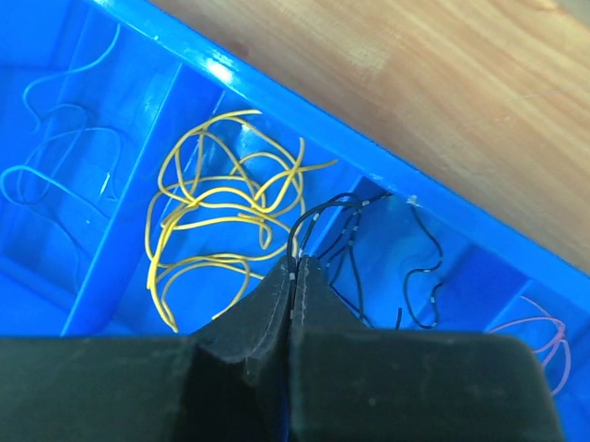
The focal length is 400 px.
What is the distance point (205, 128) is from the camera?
0.21 meters

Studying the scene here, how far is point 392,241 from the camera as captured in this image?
220 millimetres

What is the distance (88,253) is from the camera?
25.3 cm

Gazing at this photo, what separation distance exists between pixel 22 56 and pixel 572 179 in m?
0.28

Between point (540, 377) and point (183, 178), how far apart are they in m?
0.21

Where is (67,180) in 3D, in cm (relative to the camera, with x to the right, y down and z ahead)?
(-13.6, -2.4, 24.0)

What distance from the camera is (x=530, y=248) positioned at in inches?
5.13

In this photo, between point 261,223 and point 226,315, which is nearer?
point 226,315

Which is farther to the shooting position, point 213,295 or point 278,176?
point 213,295

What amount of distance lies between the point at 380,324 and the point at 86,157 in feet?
0.65

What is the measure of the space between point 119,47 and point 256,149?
9.1 centimetres

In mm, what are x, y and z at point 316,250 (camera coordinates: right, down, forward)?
(11, 15, 205)

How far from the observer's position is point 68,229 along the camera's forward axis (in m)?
0.25

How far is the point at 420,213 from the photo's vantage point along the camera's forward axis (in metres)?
0.21

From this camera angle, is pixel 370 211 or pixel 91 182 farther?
pixel 91 182

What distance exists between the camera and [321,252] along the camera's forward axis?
0.704 feet

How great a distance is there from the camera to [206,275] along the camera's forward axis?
0.24 meters

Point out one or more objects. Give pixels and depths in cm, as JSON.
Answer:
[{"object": "blue bin", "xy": [439, 198], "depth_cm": 12.9}]
